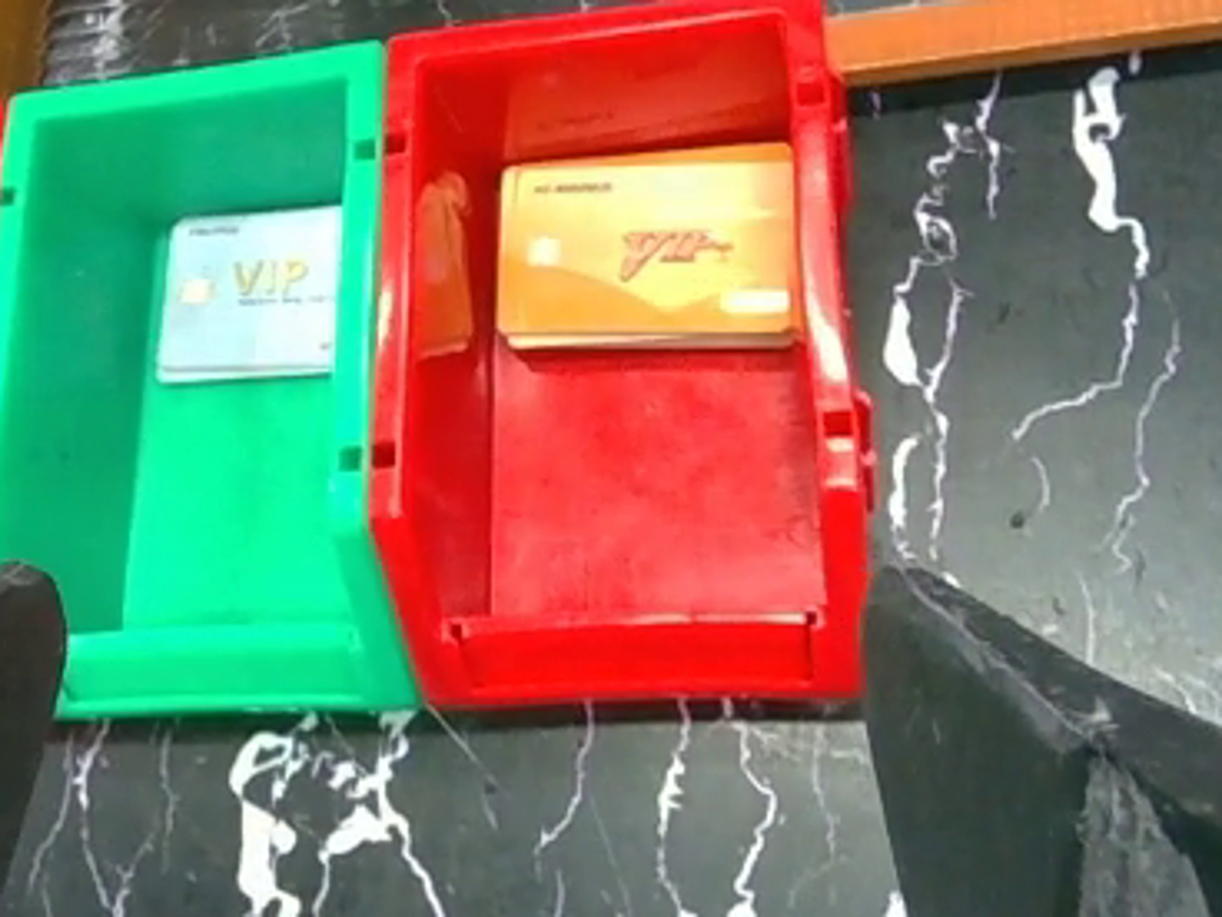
Toward the green bin at (x=174, y=493): must the red bin at (x=612, y=493) shift left or right in the frame?
Left.
Hey, quick question: would the red bin at (x=612, y=493) be narrow enough for the gripper if the fingers open to 0.2 metres? Write 1 for yes and 0 for no.
1
